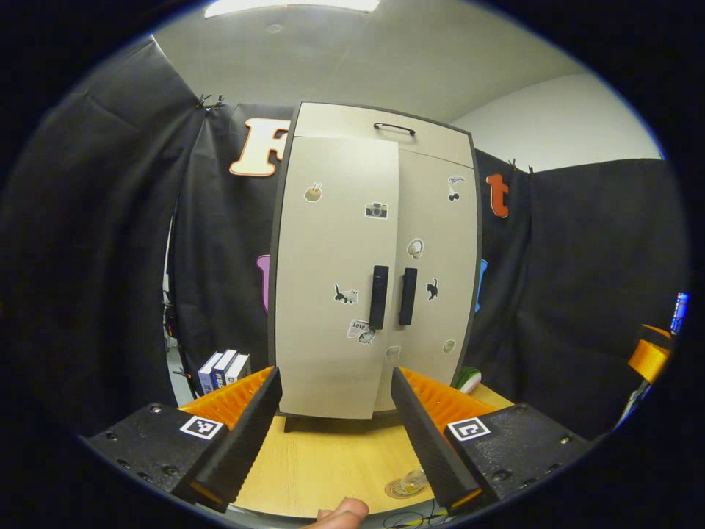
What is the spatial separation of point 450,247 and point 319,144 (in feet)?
1.327

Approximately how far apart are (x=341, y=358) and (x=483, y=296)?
0.793m

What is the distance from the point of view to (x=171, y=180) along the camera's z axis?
585 millimetres

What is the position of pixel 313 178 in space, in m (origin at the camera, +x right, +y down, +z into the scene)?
(-0.080, -0.208, 0.466)

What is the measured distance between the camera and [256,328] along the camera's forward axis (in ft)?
2.587

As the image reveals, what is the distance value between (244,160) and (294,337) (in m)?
0.728

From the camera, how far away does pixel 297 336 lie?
1.535ft

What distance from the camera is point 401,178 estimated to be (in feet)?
1.657

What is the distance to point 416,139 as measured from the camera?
1.720 feet

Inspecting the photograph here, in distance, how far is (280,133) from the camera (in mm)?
754

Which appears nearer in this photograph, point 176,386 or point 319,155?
point 319,155

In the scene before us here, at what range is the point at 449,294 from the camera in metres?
0.522

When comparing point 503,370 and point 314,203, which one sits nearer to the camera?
point 314,203

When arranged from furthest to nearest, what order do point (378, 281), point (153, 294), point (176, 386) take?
point (176, 386), point (153, 294), point (378, 281)

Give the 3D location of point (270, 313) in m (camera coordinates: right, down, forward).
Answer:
(-0.172, 0.117, 0.463)

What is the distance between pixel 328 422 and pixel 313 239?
640 mm

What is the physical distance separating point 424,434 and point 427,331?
0.481 m

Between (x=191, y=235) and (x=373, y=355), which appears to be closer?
(x=373, y=355)

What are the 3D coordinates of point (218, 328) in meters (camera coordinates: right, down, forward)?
(-0.501, 0.271, 0.749)

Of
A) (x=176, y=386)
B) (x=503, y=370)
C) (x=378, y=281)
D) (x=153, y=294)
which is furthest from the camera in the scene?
(x=503, y=370)

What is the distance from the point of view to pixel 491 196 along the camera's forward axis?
90.1 cm

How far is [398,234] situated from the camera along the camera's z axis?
50.2 cm

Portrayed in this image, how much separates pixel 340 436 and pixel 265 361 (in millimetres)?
446
